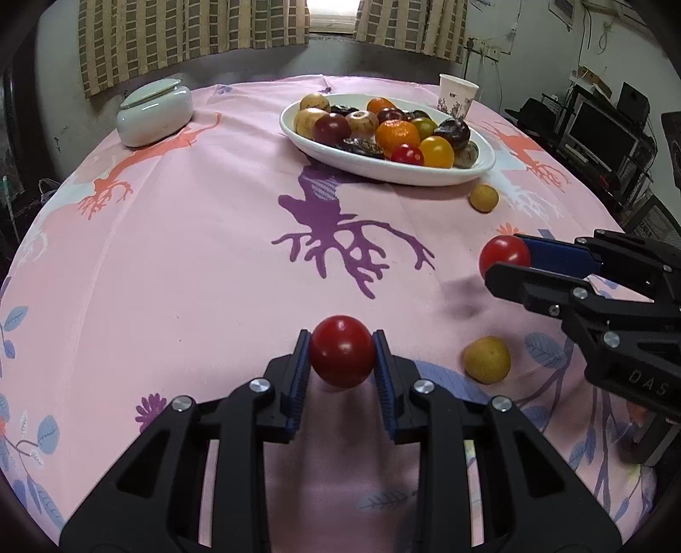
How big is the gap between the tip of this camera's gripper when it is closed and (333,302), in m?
0.03

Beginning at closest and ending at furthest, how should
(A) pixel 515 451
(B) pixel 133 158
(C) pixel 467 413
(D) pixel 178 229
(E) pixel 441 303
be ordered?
(A) pixel 515 451 → (C) pixel 467 413 → (E) pixel 441 303 → (D) pixel 178 229 → (B) pixel 133 158

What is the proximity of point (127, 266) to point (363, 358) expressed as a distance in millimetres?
181

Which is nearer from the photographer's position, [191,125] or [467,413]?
[467,413]

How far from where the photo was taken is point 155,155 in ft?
0.84

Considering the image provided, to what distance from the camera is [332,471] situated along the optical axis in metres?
0.09

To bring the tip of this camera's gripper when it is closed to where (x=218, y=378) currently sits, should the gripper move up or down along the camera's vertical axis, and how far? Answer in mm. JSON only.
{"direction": "down", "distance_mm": 21}

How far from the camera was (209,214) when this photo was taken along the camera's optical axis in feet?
0.62

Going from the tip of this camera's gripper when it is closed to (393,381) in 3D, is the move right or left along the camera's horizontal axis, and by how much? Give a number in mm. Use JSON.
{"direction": "right", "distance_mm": 18}

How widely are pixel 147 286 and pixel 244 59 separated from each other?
3.286 feet

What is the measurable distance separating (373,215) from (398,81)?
0.55 meters

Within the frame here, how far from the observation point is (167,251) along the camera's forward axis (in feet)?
0.53

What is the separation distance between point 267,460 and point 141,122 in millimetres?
424

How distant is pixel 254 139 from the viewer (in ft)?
0.91

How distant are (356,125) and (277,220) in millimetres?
151

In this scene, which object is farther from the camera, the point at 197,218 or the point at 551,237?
the point at 551,237

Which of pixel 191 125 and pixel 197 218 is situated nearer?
pixel 197 218

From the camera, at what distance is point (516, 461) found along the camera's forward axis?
0.04 metres

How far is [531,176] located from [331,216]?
30.8cm

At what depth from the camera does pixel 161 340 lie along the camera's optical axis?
0.401ft

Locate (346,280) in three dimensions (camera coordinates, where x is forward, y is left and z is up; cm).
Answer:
(16.1, -0.4, -0.6)

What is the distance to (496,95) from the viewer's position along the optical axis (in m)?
0.95

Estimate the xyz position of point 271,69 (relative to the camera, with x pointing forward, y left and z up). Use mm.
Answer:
(762, 263, 767)

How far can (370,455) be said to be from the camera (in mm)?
98

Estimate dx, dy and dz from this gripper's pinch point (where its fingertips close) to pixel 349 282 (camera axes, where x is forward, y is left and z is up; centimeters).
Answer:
(3.0, -0.6, 2.7)

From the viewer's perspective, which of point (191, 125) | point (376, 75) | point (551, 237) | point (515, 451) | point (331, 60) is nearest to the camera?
point (515, 451)

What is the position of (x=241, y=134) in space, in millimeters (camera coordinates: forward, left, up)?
(285, 126, 173)
